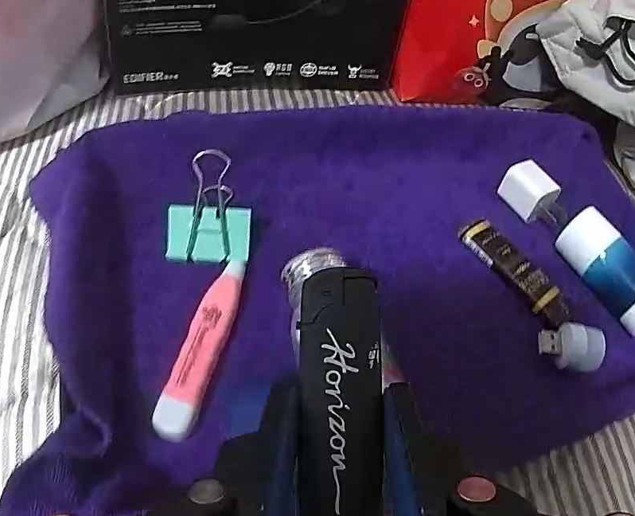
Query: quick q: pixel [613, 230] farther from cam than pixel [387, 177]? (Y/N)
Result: N
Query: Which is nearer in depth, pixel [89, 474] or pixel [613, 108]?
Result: pixel [89, 474]
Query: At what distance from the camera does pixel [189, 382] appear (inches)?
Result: about 7.5 inches
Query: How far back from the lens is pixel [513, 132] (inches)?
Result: about 12.3 inches
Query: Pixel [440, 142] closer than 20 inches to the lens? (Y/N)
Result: Y
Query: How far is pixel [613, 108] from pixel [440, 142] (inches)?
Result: about 5.0 inches
